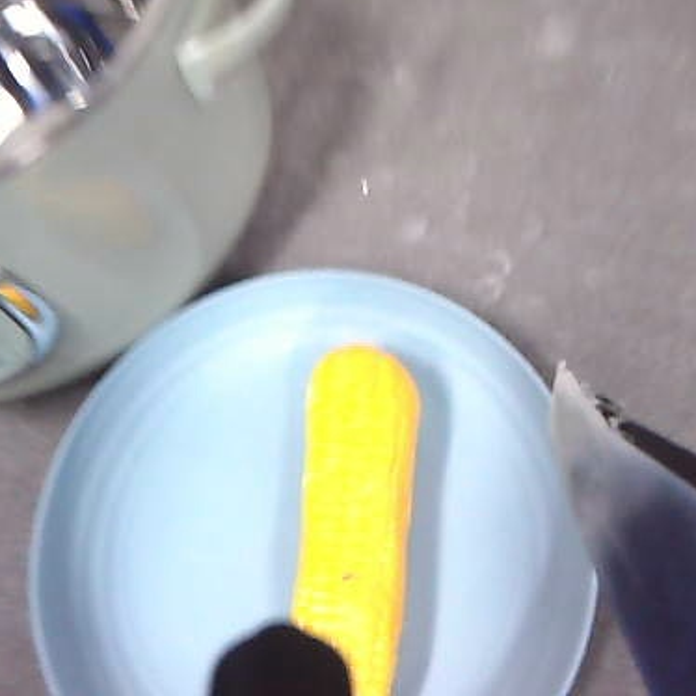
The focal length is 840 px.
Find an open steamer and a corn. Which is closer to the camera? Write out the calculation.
Open steamer: pixel (125, 213), depth: about 30.8 cm
Corn: pixel (358, 503), depth: about 27.7 cm
Comparison: 27.7 < 30.8
Answer: corn
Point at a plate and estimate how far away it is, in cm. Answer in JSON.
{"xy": [144, 548], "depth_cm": 32.3}
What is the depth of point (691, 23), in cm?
40.8
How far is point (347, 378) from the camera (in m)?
0.301
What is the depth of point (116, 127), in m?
0.288
